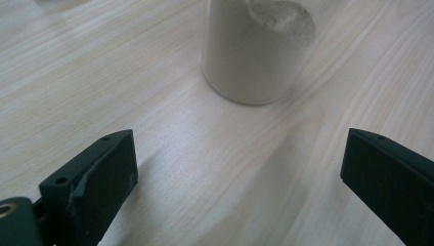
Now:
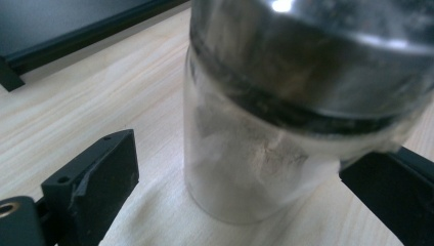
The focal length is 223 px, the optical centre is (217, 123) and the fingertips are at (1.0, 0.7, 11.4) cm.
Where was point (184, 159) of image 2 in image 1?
[202, 56]
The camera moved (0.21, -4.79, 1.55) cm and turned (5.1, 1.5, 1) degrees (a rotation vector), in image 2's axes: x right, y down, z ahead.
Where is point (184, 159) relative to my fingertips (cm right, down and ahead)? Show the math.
Match in image 1: (202, 56)
Lens distortion: small
With the camera's turn undone = (202, 56) rotated by (-5.1, -1.5, -1) degrees = (196, 77)
Shift in y = 77 - 159 = -82 px
Pixels from centre = 77 - 123 = -46 px
Depth = (focal length · move down - pixels from centre · move ahead) / shift = (223 · (-4.79) - (-46) · 1.55) / (-82) = (-1068.17 - (-71.3)) / (-82) = -996.87 / (-82) = 12.2 cm
Right of the camera = (x - centre x) · depth / focal length = (184 - 217) · 12.2 / 223 = -1.8 cm
Down from the camera = (y - centre y) · depth / focal length = (159 - 123) · 12.2 / 223 = 2.0 cm
From the fingertips = (right, down, depth) - fingertips = (-1.8, 2.0, 12.2) - (1.0, 0.7, 11.4) = (-2.8, 1.3, 0.8) cm
Between the fingers? maybe
